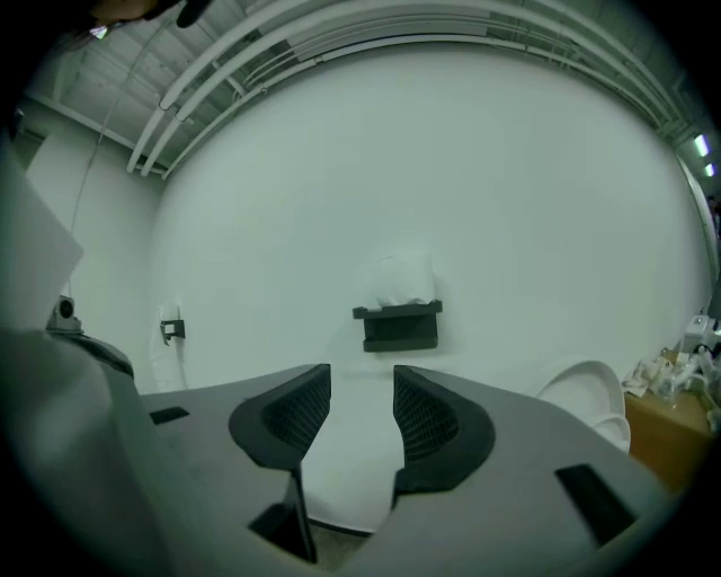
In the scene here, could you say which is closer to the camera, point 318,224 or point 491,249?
point 491,249

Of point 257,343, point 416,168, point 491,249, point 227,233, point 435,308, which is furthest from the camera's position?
point 227,233

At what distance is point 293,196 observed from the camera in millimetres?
505

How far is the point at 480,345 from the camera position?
34.6 cm

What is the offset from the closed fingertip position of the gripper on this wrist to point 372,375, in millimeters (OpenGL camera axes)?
(37, -177, -300)

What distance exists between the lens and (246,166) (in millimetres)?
603

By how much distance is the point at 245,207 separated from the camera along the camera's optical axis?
56.7 centimetres

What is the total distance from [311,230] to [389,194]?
0.242m

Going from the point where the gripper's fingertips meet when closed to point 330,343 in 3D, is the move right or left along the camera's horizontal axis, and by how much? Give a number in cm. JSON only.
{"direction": "left", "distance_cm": 7.3}

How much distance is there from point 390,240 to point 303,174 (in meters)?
0.388

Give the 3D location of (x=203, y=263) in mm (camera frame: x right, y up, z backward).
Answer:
(-730, 106, -624)

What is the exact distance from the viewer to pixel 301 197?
1.626 feet

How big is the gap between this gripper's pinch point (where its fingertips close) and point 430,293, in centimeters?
24.6

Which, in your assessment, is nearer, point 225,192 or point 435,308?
point 435,308

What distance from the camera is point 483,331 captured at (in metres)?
0.347

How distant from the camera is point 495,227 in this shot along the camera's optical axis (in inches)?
13.84

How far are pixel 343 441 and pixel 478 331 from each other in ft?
1.627

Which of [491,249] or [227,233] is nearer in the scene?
[491,249]

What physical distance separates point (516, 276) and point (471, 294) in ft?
0.432

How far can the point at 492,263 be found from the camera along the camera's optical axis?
1.149 feet

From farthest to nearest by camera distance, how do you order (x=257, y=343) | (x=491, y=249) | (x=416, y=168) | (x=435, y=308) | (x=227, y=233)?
(x=227, y=233), (x=257, y=343), (x=416, y=168), (x=491, y=249), (x=435, y=308)

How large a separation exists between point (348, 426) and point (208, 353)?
67.0 centimetres

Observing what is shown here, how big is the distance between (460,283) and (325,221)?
394 mm

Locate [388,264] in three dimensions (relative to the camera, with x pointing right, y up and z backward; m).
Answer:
(0.054, 0.042, -0.328)

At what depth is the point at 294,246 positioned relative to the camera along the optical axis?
1.596 feet

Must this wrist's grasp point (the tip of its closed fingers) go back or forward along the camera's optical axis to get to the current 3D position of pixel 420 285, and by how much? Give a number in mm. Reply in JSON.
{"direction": "forward", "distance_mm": 199}

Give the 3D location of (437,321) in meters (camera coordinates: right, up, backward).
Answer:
(0.182, -0.084, -0.378)
